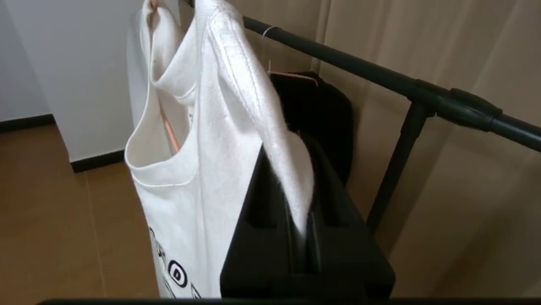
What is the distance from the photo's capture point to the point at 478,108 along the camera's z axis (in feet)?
0.97
